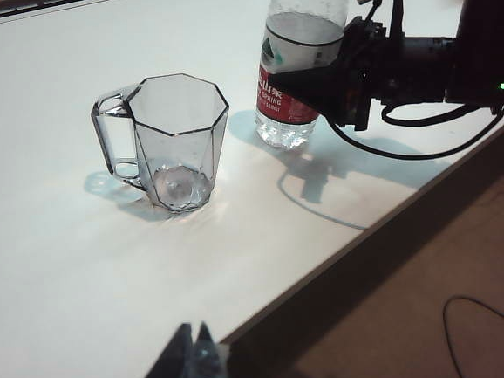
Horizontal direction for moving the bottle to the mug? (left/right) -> left
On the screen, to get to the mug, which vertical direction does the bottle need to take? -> down
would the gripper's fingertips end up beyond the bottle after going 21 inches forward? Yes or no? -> Yes.
